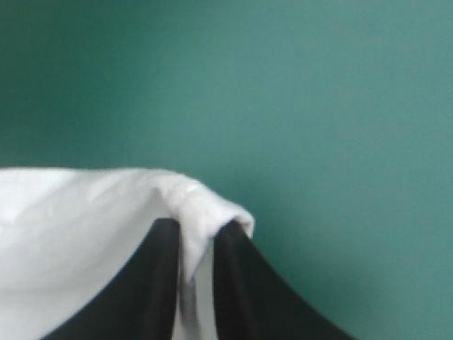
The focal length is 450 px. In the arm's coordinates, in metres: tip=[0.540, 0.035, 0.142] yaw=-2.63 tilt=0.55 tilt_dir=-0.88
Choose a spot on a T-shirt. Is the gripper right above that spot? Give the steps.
T-shirt: pixel (10, 246)
Going straight down, the gripper lands at: (195, 251)
Offset right in the image ≈ -0.072 m
Offset up in the image ≈ -0.002 m
Image right, in the arm's axes = (cos(yaw), sin(yaw)) = (cos(-2.63), sin(-2.63)) = (-0.872, -0.490)
Image up, in the arm's axes = (-sin(yaw), cos(yaw)) = (0.490, -0.872)
Move = offset right × image right + offset up × image up = -0.072 × (-0.872, -0.490) + (-0.002) × (0.490, -0.872) = (0.062, 0.037) m
Target = tip + move = (0.540, 0.035) + (0.062, 0.037) = (0.602, 0.072) m
Length of the move = √(0.062² + 0.037²) = 0.072 m
Lined up (within 0.02 m)? 0.072 ≥ 0.02, so no
